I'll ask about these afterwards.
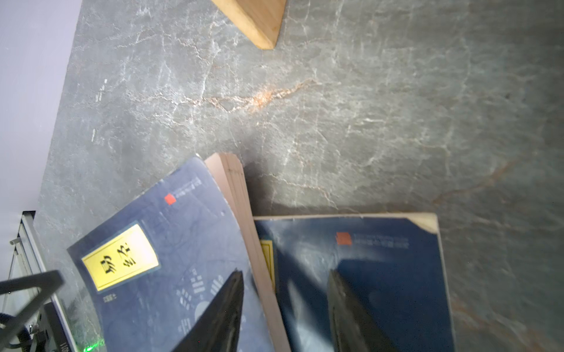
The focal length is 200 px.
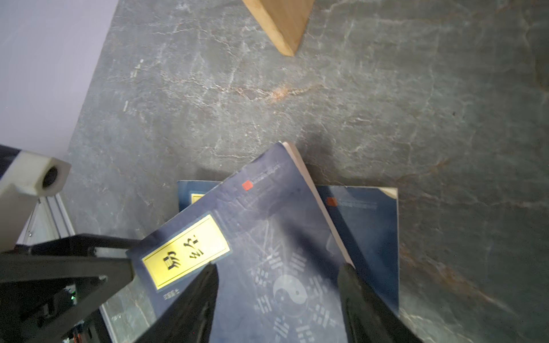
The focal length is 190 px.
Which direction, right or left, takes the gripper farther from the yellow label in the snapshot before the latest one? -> right
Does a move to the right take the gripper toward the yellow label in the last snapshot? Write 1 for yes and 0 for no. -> 0
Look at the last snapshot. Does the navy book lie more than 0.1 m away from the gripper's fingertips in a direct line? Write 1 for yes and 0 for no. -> 0
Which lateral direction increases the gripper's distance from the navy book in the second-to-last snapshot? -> right
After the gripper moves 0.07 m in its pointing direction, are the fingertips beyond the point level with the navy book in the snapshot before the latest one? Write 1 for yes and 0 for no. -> 1
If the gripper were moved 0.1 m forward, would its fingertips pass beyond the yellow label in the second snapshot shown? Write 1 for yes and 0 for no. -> 1
